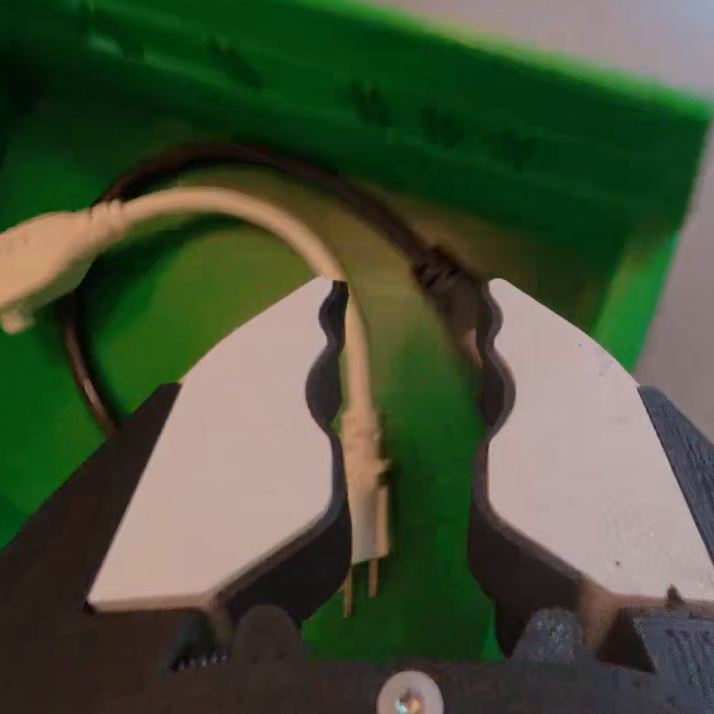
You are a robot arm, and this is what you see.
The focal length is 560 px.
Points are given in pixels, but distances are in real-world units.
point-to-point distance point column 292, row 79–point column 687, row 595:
6.8 inches.
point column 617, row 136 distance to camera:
5.3 inches.
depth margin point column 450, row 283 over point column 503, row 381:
4.5 inches.
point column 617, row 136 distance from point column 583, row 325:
3.5 inches.
